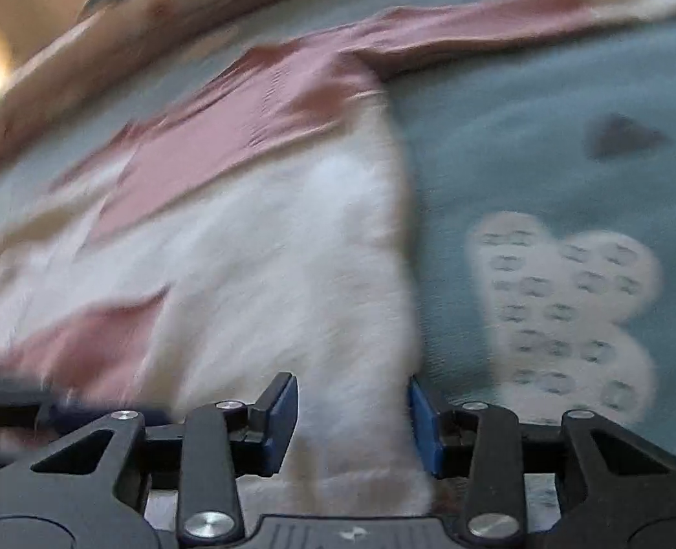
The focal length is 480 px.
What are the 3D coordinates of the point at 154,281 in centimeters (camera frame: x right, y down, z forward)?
(-11.1, 0.4, 27.6)

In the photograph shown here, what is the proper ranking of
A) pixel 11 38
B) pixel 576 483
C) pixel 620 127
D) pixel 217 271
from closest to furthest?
pixel 576 483 → pixel 620 127 → pixel 217 271 → pixel 11 38

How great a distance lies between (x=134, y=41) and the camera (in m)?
0.924

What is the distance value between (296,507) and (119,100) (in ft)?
2.913

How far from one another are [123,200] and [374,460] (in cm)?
36.4

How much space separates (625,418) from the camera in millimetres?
121

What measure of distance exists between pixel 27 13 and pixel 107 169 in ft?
8.783

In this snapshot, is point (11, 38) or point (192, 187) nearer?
point (192, 187)

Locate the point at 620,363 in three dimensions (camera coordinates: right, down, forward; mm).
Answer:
(90, 29, 133)

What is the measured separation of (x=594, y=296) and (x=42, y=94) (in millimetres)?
1328

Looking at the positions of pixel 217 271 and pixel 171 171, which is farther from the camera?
pixel 171 171

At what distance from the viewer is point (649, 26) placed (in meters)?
0.249

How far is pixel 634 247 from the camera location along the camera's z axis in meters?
0.156

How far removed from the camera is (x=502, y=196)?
0.676 ft

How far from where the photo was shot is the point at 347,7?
564 mm

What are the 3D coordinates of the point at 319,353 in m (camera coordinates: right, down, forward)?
(-0.007, 0.030, 0.184)

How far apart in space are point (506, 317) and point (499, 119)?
13.1cm

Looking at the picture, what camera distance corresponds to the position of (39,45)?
2243mm

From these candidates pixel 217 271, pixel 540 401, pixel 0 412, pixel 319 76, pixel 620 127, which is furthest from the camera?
pixel 319 76

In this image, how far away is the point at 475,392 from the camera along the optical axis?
152 mm

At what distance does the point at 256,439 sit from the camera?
9.7cm

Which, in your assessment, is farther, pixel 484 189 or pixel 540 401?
pixel 484 189

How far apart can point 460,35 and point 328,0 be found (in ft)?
1.355
